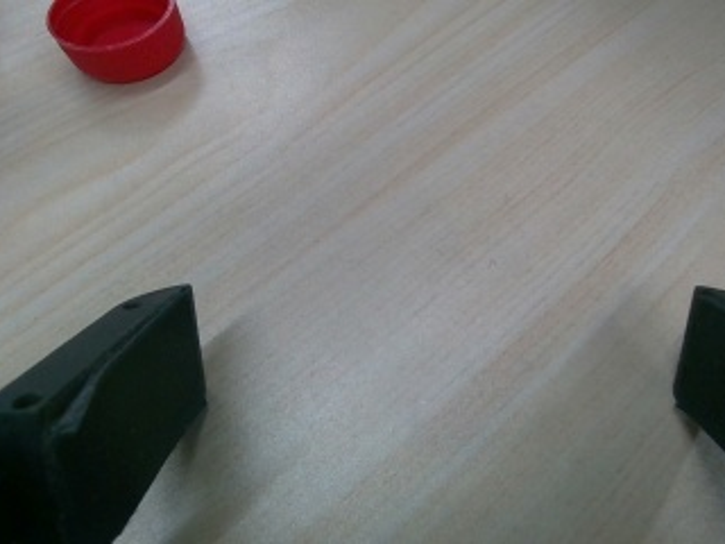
Question: What's the distance to the spot at pixel <612, 420> from the camera position in cm?
Answer: approx. 9.3 cm

Question: Range to the spot at pixel <658, 196> in cm?
Answer: approx. 11.6 cm

Question: Which one is more in the foreground, the spot at pixel <354, 406> or the spot at pixel <569, 191>?
Answer: the spot at pixel <354, 406>

Question: Roughly how far is the spot at pixel <569, 191> from the spot at pixel <658, 196> in the actual scene in cm?
Answer: approx. 2.2 cm

Question: The spot at pixel <671, 443> and the spot at pixel <603, 196>: how much farther off is the second one in cm?
Answer: approx. 2.5 cm

Question: Distance between the spot at pixel <359, 418> and the spot at pixel <671, 443> please
Give it in cm.
Answer: approx. 6.1 cm

